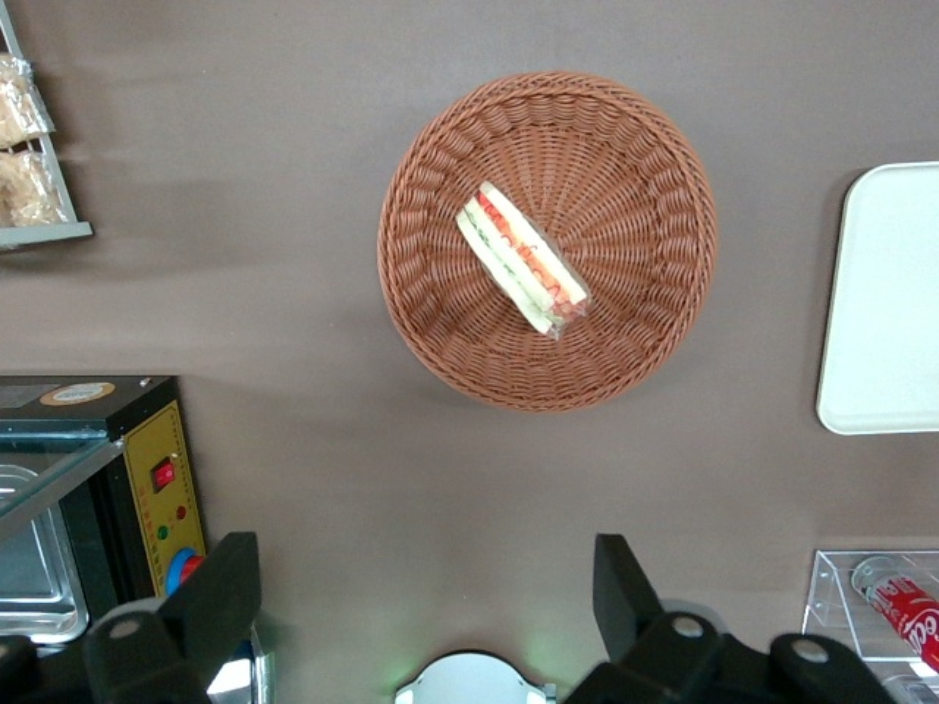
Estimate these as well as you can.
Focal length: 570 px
1. If you need the longer item, which of the round reddish-brown basket at pixel x=644, y=324 or the sandwich should you not choose?
The sandwich
2. From one position equally far from both, which of the sandwich or the round reddish-brown basket at pixel x=644, y=324 would only fit entirely in the frame at a wider zoom?
The round reddish-brown basket
